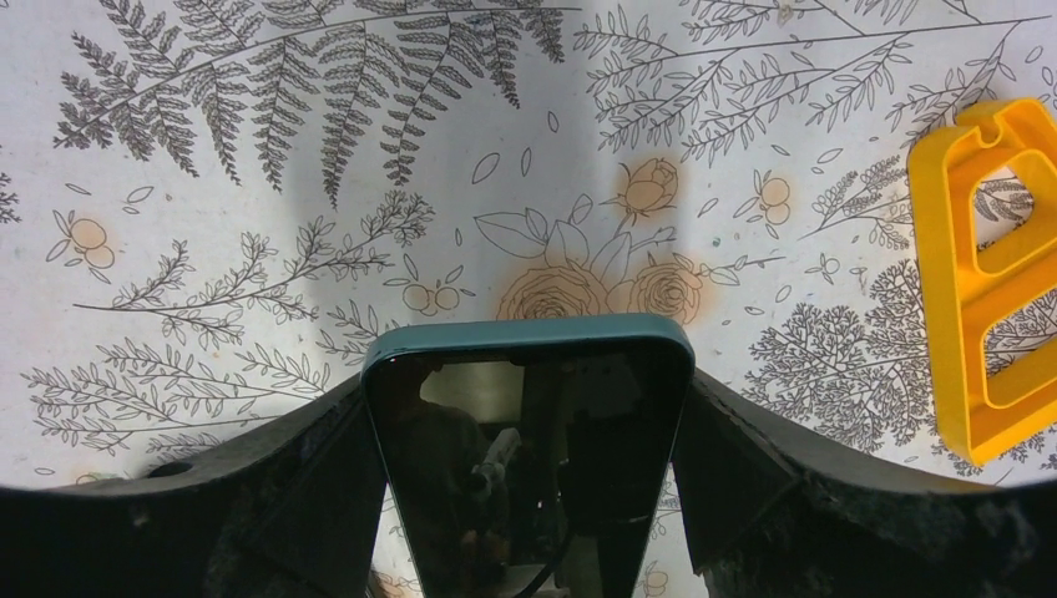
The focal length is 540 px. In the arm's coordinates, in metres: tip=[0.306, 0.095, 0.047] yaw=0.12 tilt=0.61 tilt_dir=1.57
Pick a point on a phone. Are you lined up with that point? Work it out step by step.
Phone: at (526, 408)
Where the gripper would land if it went straight down: (530, 371)
Error right in the image ≈ -0.003 m
Error up in the image ≈ 0.004 m
Image right, in the arm's axes = (cos(yaw), sin(yaw)) = (cos(0.12), sin(0.12)) = (0.993, 0.120)
Image up, in the arm's axes = (-sin(yaw), cos(yaw)) = (-0.120, 0.993)
Move = error right × image right + error up × image up = -0.003 × (0.993, 0.120) + 0.004 × (-0.120, 0.993) = (-0.003, 0.004) m
Goal = tip + move = (0.306, 0.095) + (-0.003, 0.004) = (0.303, 0.099) m
Distance to move = √((-0.003)² + 0.004²) = 0.005 m
Lined up (within 0.02 m)? 0.005 < 0.02, so yes
